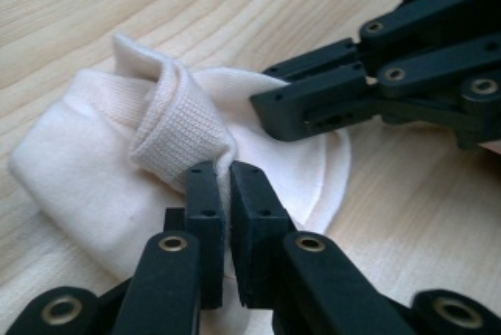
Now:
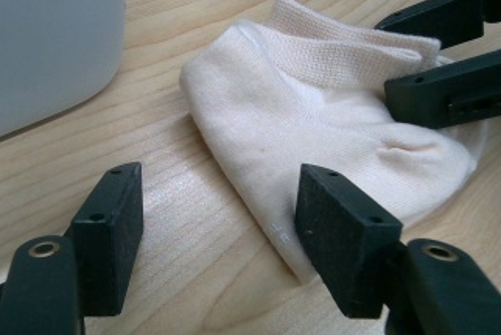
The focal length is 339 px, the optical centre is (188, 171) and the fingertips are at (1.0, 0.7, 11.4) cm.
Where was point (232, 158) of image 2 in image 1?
[92, 241]
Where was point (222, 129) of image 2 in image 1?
[75, 215]
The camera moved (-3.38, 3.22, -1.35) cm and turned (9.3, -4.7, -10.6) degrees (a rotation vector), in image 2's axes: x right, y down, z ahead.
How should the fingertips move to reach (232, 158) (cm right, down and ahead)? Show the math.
In image 1: (92, 241)
Lens distortion: small
With the camera's turn undone = (92, 241) rotated by (-9.3, 4.7, 10.6) degrees = (101, 281)
Shift in x = 101 - 232 = -131 px
Pixels from centre = 101 - 188 = -87 px
Depth = (focal length * move right - pixels from centre * move ahead) / shift = (339 * (-3.38) - (-87) * (-1.35)) / (-131) = (-1145.82 - 117.45) / (-131) = -1263.27 / (-131) = 9.6 cm
Right of the camera = (x - centre x) * depth / focal length = (232 - 188) * 9.6 / 339 = 1.2 cm
Down from the camera = (y - centre y) * depth / focal length = (158 - 171) * 9.6 / 339 = -0.4 cm
From the fingertips = (right, down, depth) - fingertips = (1.2, -0.4, 9.6) - (1.0, 0.7, 11.4) = (0.2, -1.1, -1.8) cm
Would closing now pinch that exact spot? maybe
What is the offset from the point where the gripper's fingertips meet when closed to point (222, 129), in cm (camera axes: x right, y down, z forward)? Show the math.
In image 1: (75, 215)
Lens distortion: small
With the camera's turn undone = (75, 215) rotated by (-9.3, 4.7, 10.6) degrees = (91, 251)
Shift in x = 91 - 222 = -131 px
Pixels from centre = 91 - 188 = -97 px
Depth = (focal length * move right - pixels from centre * move ahead) / shift = (339 * (-3.38) - (-97) * (-1.35)) / (-131) = (-1145.82 - 130.95) / (-131) = -1276.77 / (-131) = 9.7 cm
Right of the camera = (x - centre x) * depth / focal length = (222 - 188) * 9.7 / 339 = 1.0 cm
Down from the camera = (y - centre y) * depth / focal length = (129 - 171) * 9.7 / 339 = -1.2 cm
From the fingertips = (right, down, depth) - fingertips = (1.0, -1.2, 9.7) - (1.0, 0.7, 11.4) = (0.0, -1.9, -1.7) cm
Would closing now pinch that exact spot? no
